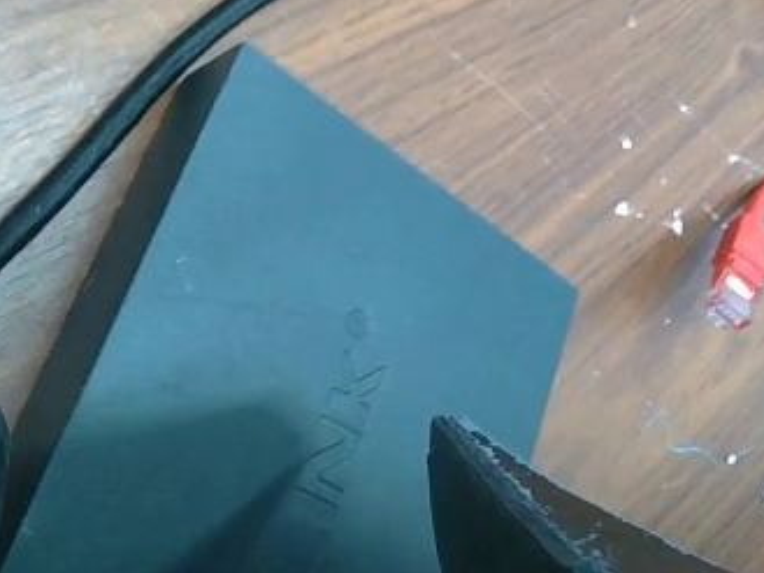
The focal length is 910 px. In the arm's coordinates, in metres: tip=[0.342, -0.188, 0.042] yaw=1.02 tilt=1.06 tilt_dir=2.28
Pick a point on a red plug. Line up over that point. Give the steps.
Red plug: pixel (744, 256)
Going straight down, the gripper lands at: (199, 434)
Gap right in the picture: about 0.174 m
Gap up in the picture: about 0.048 m
Picture right, in the arm's axes = (cos(yaw), sin(yaw)) = (cos(1.02), sin(1.02)) = (0.523, 0.852)
Picture up, in the arm's axes = (-sin(yaw), cos(yaw)) = (-0.852, 0.523)
Move = gap right * picture right + gap up * picture up = 0.174 * (0.523, 0.852) + 0.048 * (-0.852, 0.523) = (0.050, 0.173) m
Goal = tip + move = (0.342, -0.188) + (0.050, 0.173) = (0.392, -0.015) m
Length of the move = sqrt(0.050^2 + 0.173^2) = 0.180 m
Lined up already (within 0.02 m)? 0.180 >= 0.02, so no
